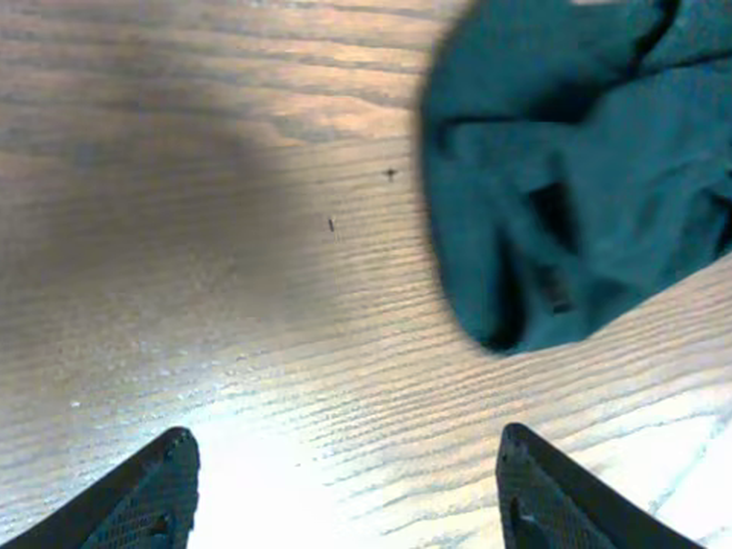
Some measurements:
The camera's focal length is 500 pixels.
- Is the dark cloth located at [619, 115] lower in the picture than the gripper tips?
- No.
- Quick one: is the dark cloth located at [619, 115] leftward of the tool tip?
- No.
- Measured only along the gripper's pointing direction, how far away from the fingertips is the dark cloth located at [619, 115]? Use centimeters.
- The dark cloth located at [619, 115] is 20.9 cm ahead.
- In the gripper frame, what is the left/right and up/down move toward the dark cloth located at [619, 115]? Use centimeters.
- In the gripper's frame, pointing the fingers straight at the dark cloth located at [619, 115] calls for a shift of 15.4 cm to the right and 3.3 cm up.
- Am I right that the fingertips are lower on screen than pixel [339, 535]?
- No.
